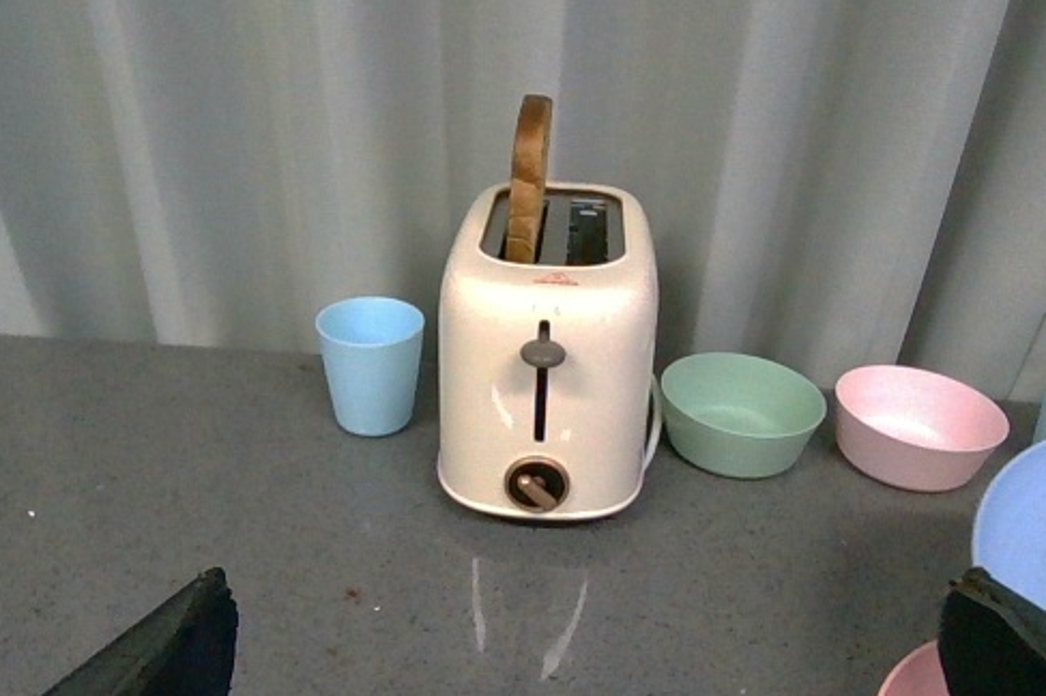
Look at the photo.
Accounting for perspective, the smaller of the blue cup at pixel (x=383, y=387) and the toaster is the blue cup.
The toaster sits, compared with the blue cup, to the right in the photo.
